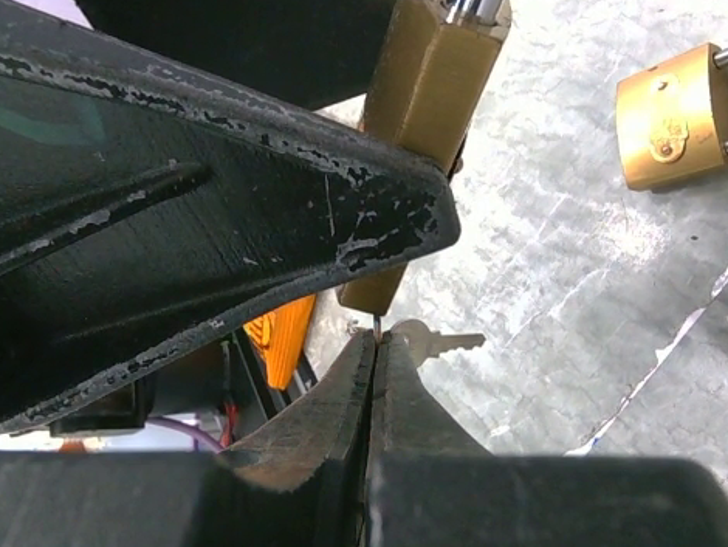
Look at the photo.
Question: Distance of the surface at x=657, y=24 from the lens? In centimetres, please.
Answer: It's about 19.3 centimetres away.

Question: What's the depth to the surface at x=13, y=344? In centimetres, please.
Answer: Maybe 9.7 centimetres.

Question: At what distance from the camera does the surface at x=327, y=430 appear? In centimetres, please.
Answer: It's about 8.6 centimetres away.

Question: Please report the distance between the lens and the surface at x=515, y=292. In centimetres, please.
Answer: About 24.1 centimetres.

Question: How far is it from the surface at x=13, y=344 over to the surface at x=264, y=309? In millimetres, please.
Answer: It comes to 40 millimetres.

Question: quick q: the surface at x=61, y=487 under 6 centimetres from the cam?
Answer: Yes

